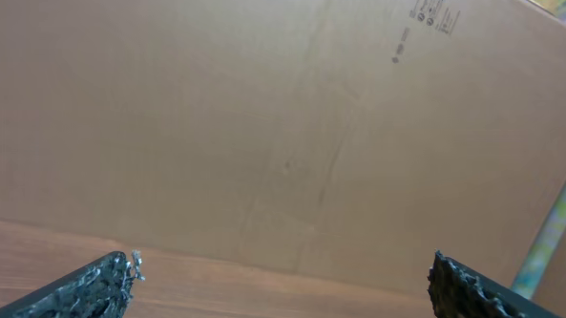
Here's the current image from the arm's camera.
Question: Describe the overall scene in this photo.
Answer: A large, plain brown cardboard surface fills most of the view, with small dark printed markings near its top right. Below it is a strip of brownish surface that looks like wood, and two dark, shiny gripper fingers reach in from the lower corners.

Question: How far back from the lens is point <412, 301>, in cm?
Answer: 75.5 centimetres

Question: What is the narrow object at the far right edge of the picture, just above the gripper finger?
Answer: A pale green strip or tube

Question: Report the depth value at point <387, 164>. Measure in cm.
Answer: 71.0 centimetres

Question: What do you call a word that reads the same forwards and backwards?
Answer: A palindrome

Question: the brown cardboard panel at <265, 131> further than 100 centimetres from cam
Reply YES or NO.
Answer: NO

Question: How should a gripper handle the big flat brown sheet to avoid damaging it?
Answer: Grip it gently by an edge, without bending or crushing it

